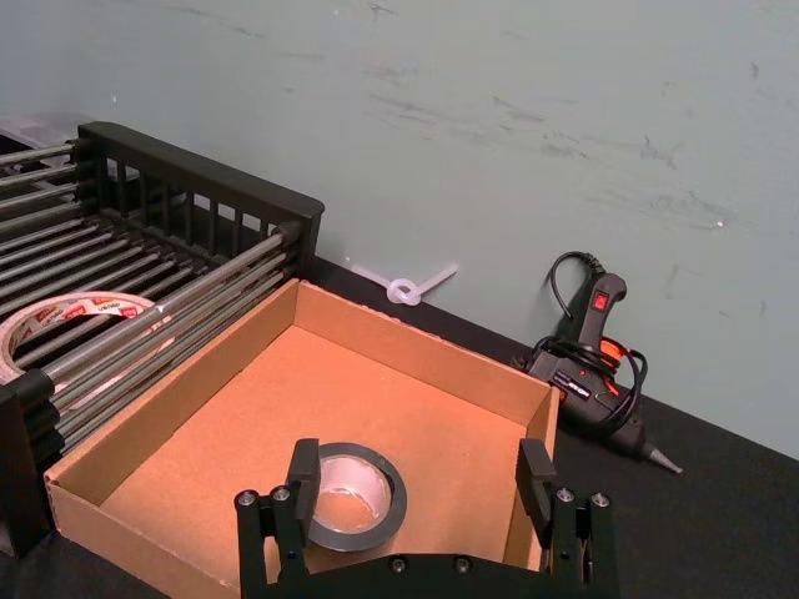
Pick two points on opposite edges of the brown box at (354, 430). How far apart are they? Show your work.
Physical span: about 25.3 cm
Opposite edges: (63, 459), (556, 410)
Span in pixels = sqrt((556 - 63)^2 + (459 - 410)^2) = 495 px
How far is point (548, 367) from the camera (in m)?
0.336
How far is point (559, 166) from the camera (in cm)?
34.9
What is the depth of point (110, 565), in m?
0.208
